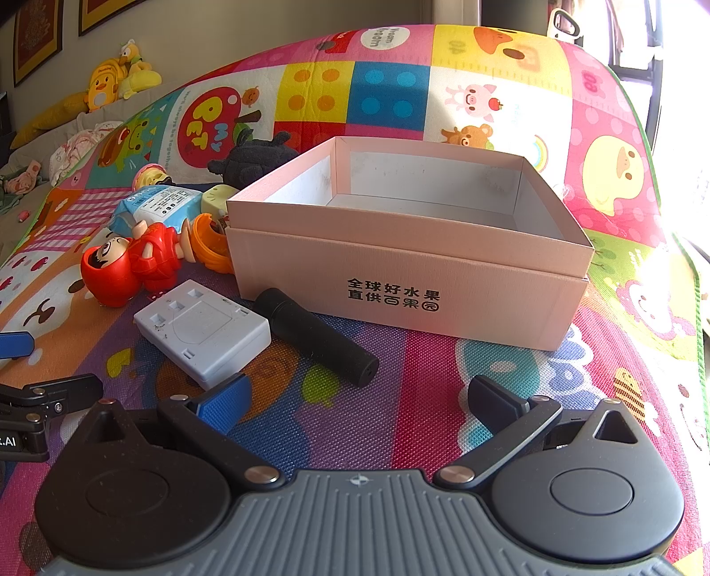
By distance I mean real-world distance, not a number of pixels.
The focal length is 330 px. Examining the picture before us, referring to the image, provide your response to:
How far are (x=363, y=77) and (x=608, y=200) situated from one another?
1.244 ft

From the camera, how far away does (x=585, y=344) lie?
0.17m

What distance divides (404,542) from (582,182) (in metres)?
0.48

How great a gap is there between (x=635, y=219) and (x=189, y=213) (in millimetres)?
565

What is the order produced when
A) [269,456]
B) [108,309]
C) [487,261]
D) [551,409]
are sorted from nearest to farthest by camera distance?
[551,409] < [269,456] < [487,261] < [108,309]

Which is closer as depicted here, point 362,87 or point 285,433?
point 285,433

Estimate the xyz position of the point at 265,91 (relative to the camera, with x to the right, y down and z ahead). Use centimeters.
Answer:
(-13.0, -28.9, 38.3)

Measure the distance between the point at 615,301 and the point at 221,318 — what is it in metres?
0.35

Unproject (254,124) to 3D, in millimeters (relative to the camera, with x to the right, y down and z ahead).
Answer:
(-145, -241, 396)

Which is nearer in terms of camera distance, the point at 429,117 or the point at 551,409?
the point at 551,409

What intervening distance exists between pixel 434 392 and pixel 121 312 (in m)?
0.22

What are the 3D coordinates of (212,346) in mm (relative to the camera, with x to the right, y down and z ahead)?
(-72, 23, 151)

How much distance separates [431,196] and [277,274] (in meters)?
0.21

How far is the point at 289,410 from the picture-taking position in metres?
0.15

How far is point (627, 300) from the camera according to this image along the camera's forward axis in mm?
272

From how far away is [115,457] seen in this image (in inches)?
1.99

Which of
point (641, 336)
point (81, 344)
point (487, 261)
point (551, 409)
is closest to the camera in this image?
point (551, 409)

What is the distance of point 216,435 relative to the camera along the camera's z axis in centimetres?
6.9

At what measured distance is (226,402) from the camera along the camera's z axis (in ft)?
0.34

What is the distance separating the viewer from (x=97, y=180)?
17.23 inches

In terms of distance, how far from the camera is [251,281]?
0.639ft

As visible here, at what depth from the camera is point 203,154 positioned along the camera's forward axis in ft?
1.36
